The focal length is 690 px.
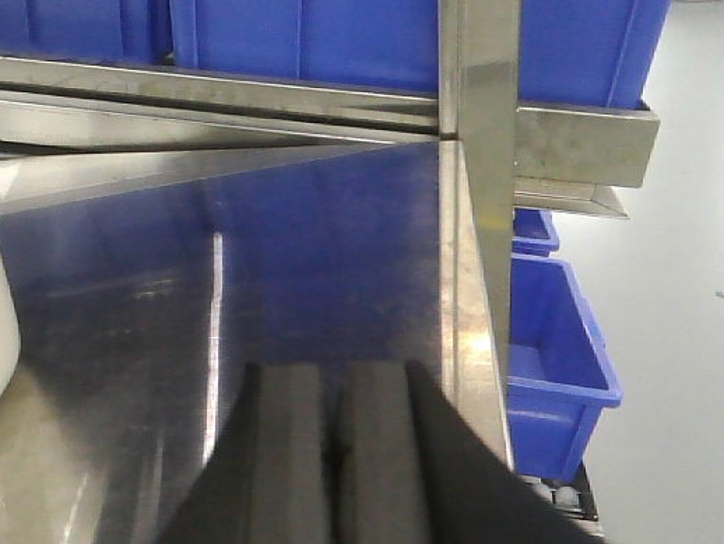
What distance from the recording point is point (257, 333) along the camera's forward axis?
0.35m

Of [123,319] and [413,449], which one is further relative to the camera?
[123,319]

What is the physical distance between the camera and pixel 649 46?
60.5 cm

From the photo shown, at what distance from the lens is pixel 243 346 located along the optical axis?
1.133 feet

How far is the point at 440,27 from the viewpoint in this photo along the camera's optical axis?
0.55 m

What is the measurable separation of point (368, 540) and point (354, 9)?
23.12 inches

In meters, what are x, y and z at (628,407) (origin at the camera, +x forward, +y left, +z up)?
(1.425, -0.523, -0.264)

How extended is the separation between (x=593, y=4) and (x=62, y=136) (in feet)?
1.55

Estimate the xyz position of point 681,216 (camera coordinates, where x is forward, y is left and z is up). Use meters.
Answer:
(2.096, -0.938, 0.167)

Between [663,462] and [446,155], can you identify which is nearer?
[446,155]

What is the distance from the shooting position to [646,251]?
1.93m

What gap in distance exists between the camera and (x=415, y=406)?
0.333ft

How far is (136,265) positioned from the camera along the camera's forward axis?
0.42 m

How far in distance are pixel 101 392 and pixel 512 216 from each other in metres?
0.40

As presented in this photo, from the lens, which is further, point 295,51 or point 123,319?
point 295,51

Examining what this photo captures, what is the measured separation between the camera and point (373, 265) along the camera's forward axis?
0.41 metres

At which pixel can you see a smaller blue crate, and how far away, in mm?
(556,358), 1181 mm

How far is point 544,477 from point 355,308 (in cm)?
76.4
